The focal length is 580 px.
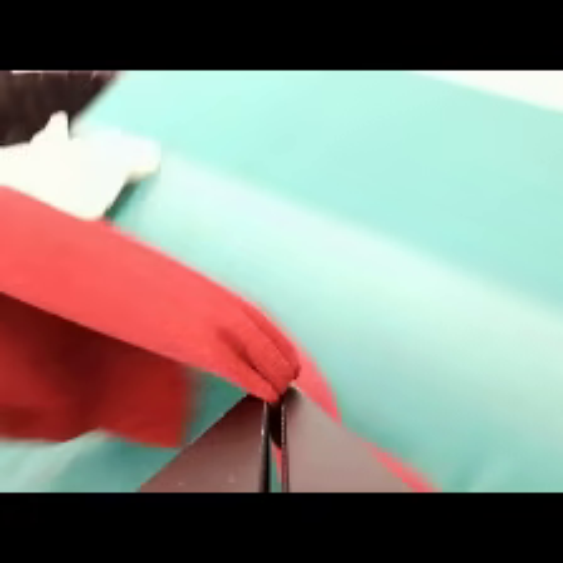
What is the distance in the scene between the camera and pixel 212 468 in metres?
0.113

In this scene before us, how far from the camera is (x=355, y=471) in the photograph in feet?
0.375

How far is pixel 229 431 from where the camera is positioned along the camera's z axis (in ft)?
0.432

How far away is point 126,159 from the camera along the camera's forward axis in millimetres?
771

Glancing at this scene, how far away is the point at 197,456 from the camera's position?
0.388 feet

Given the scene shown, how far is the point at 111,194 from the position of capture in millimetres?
741
